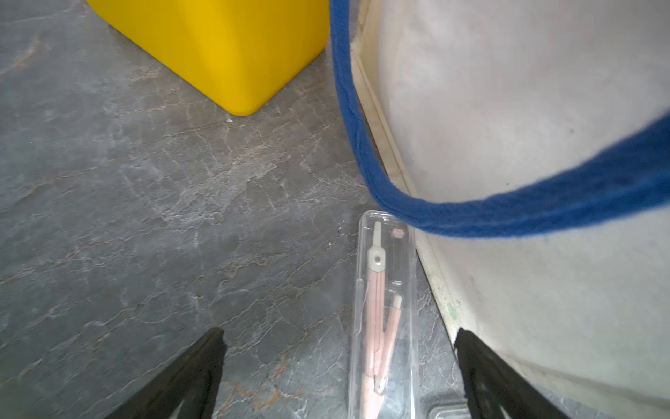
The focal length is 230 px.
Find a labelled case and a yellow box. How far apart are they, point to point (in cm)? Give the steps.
Labelled case: pixel (385, 364), depth ≈ 16.0 cm
Yellow box: pixel (238, 47), depth ≈ 16.4 cm
Gap in the image plane ≈ 23.0 cm
Depth gap = 16.4 - 16.0 = 0.4 cm
Distance = sqrt(gap in the image plane^2 + depth gap^2) = sqrt(23.0^2 + 0.4^2) = 23.0 cm
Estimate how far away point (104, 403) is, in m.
0.142
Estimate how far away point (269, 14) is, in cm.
17.1
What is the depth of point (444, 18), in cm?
7.7
